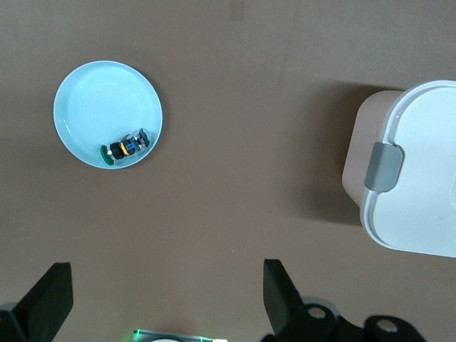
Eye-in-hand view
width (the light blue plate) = 18.6 cm
